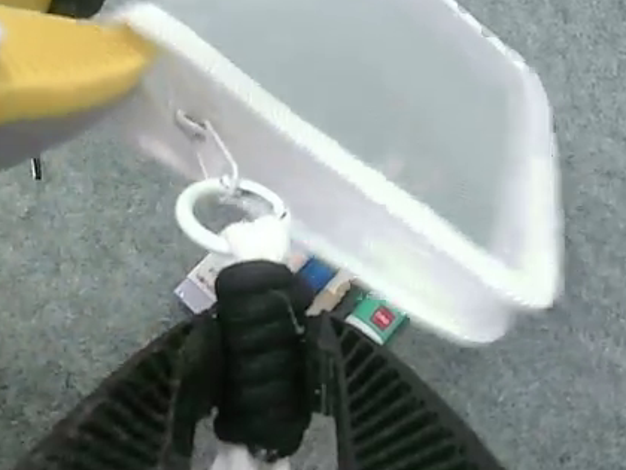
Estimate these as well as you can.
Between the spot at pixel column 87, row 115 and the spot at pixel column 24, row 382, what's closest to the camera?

The spot at pixel column 87, row 115, it seems.

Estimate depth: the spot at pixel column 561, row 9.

The spot at pixel column 561, row 9 sits about 34.0 centimeters away.

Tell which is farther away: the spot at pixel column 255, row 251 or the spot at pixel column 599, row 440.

I think the spot at pixel column 599, row 440.

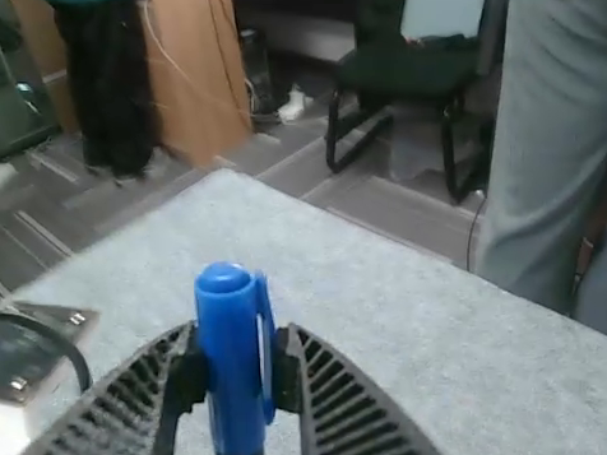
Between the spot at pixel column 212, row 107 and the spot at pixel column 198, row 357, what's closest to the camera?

The spot at pixel column 198, row 357, it seems.

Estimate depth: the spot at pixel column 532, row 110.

The spot at pixel column 532, row 110 sits about 71.3 centimeters away.

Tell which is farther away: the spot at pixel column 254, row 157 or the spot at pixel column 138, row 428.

I think the spot at pixel column 254, row 157.

